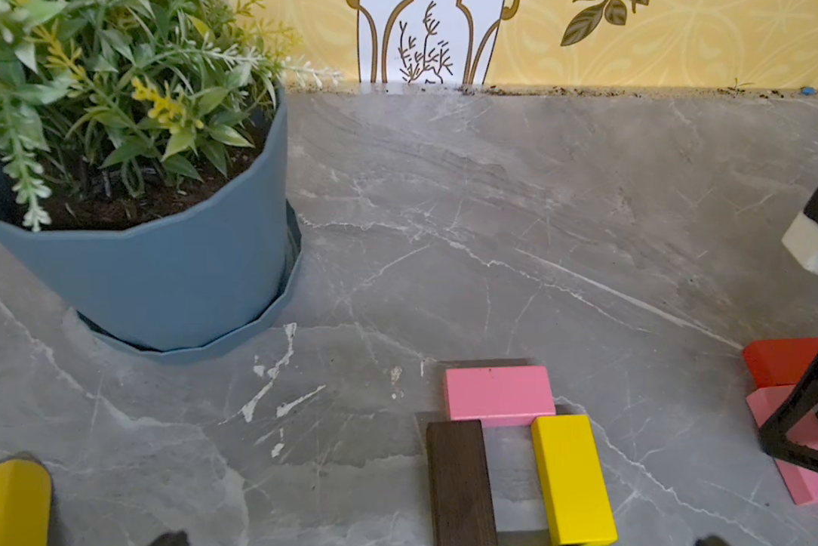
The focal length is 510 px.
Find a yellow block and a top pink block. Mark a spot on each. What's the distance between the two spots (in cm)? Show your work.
Yellow block: at (569, 465), depth ≈ 26.5 cm
Top pink block: at (503, 396), depth ≈ 28.4 cm
Difference across the image ≈ 4.3 cm
Depth difference = 28.4 - 26.5 = 1.9 cm
Straight-line distance = sqrt(difference across the image^2 + depth difference^2) = sqrt(4.3^2 + 1.9^2) = 4.7 cm
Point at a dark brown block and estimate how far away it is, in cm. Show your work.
Location: (462, 515)
Edge pixels: (430, 490), (489, 484)
Span in the image = sqrt((489 - 430)^2 + (490 - 484)^2) = 59 px
Real span ≈ 3.0 cm
Depth = focal length * real span / span in the image = 510 * 3.0 / 59 = 25.9 cm
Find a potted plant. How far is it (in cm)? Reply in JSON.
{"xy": [56, 40], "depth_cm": 15.9}
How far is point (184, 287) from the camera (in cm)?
22.4
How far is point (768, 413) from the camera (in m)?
0.298
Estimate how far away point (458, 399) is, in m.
0.281
